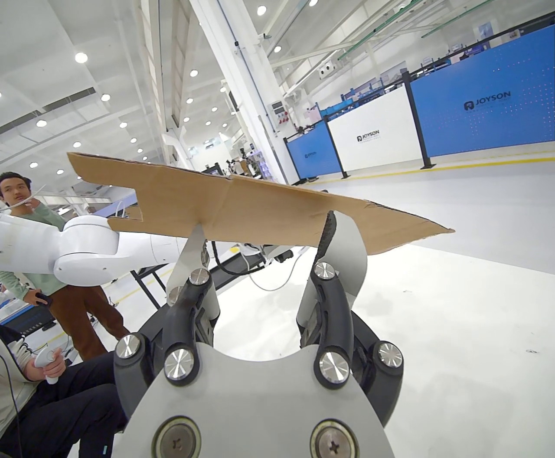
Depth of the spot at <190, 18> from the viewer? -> Around 3033 millimetres.
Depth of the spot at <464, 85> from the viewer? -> Around 1926 millimetres.
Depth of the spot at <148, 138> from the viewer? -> Around 5548 millimetres.
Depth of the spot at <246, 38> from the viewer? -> Around 3026 millimetres.
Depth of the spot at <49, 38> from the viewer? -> Around 2333 millimetres.
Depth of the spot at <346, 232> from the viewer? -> Around 100 millimetres.
